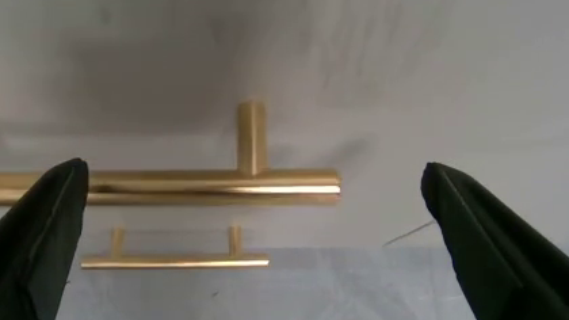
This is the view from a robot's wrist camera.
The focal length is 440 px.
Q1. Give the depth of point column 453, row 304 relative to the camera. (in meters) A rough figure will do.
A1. 0.55 meters

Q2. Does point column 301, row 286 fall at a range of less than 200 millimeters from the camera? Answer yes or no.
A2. no

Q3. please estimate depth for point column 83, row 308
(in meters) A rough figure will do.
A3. 0.51 meters

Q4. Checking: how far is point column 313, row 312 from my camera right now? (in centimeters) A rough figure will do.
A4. 53 centimeters

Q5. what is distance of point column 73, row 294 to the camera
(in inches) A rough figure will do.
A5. 20 inches

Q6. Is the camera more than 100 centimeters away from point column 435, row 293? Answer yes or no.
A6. no

